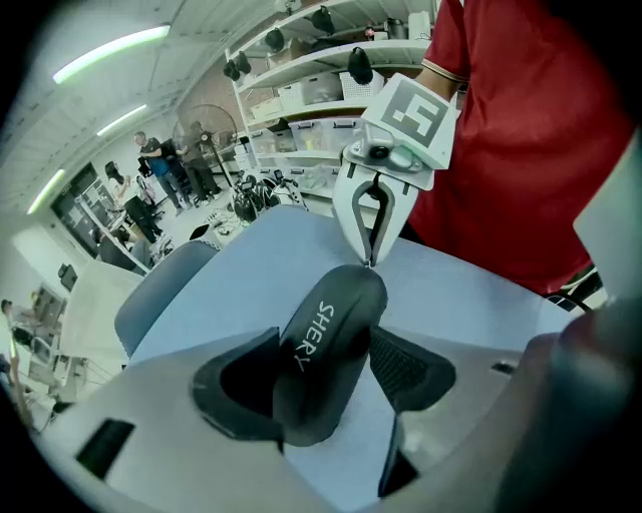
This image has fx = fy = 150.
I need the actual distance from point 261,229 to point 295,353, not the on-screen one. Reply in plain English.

Close to 219 millimetres.

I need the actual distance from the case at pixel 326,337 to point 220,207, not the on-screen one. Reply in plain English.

Close to 2805 millimetres.

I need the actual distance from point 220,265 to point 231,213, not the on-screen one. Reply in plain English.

Close to 2207 millimetres.

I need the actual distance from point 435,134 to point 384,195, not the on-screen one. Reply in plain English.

Close to 80 millimetres.

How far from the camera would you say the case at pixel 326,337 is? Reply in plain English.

It's roughly 90 millimetres from the lens.

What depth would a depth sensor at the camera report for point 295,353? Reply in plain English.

I'd estimate 84 millimetres.

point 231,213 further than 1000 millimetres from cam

Yes

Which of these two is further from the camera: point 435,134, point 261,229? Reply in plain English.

Point 261,229 is farther.

